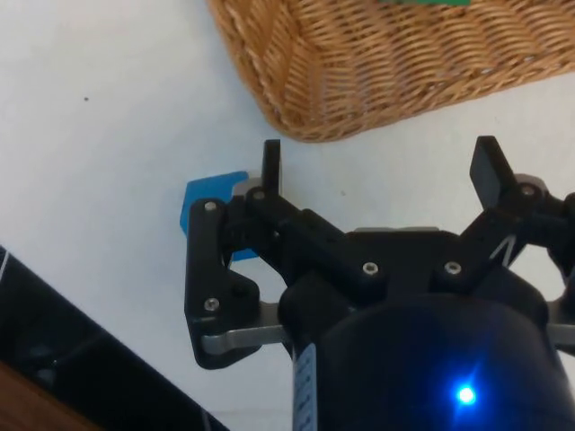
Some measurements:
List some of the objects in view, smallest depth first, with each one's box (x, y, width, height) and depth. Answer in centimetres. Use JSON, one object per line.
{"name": "brown wicker basket", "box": [208, 0, 367, 141], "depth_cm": 34.9}
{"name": "blue block", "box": [180, 172, 77, 88], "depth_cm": 42.0}

